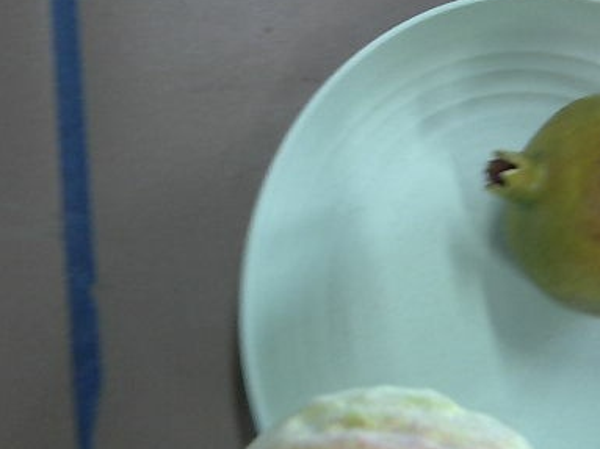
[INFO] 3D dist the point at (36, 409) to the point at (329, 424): 14 cm
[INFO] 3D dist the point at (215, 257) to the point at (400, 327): 7 cm
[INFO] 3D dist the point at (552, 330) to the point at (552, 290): 4 cm
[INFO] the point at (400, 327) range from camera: 26 cm
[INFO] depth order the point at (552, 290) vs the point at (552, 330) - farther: the point at (552, 330)
